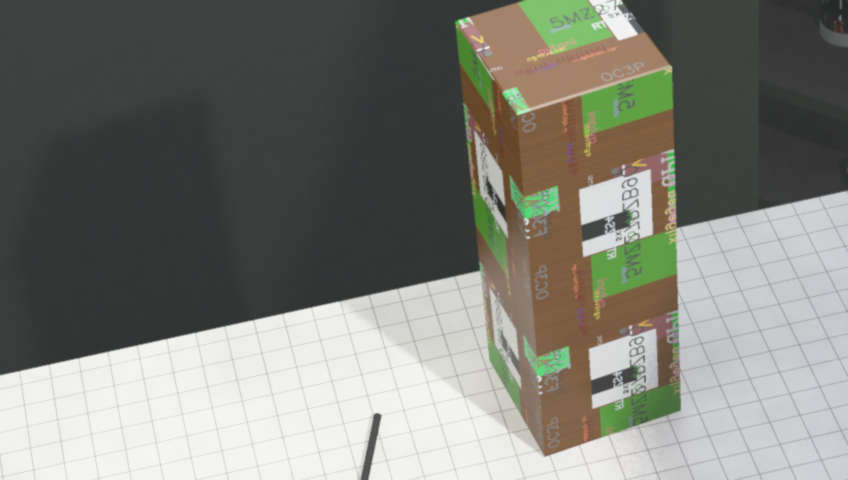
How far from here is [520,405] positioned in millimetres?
1140

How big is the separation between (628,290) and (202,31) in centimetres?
49.5

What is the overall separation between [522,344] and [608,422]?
60mm

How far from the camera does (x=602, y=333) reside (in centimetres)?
108.7

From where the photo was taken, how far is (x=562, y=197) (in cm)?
102.7

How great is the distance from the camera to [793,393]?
3.745 ft

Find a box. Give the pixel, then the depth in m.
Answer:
(574, 214), 1.036 m

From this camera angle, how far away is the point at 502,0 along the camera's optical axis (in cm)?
152.7

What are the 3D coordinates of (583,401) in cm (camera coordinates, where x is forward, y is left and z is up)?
(111.0, -7.2, -7.3)

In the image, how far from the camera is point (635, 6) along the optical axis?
1.55 meters

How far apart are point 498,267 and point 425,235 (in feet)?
1.78

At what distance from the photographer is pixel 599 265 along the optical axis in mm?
1060

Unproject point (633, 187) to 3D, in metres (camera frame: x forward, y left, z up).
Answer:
(1.038, -0.088, 0.022)

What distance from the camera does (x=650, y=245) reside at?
3.489 ft

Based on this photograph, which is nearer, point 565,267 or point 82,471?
point 565,267

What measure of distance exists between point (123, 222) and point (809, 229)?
1.707 ft

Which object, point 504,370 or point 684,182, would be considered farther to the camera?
point 684,182
